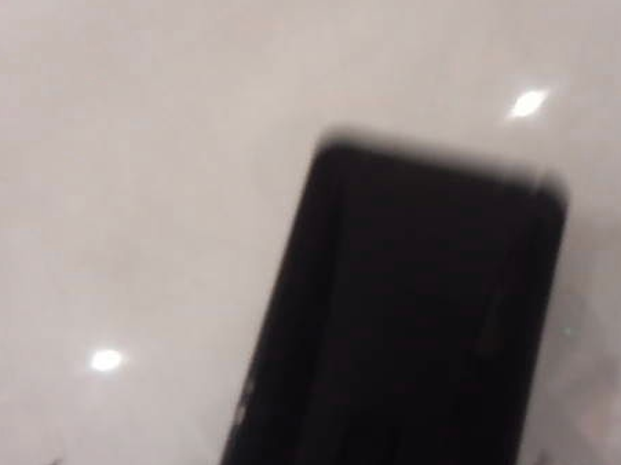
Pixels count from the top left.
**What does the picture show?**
A blurry black object with rounded corners is seen against a pale, glossy surface with bright light reflections.

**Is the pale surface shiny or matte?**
The pale surface looks shiny, with bright reflections on it.

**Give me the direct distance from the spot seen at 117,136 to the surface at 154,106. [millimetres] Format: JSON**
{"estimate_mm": 13}

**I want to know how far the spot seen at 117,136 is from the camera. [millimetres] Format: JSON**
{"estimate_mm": 172}

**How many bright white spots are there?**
There are two bright white spots.

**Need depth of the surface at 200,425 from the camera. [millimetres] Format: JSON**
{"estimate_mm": 152}

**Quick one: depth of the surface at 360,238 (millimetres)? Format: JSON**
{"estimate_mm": 135}

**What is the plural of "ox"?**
The plural of "ox" is "oxen".

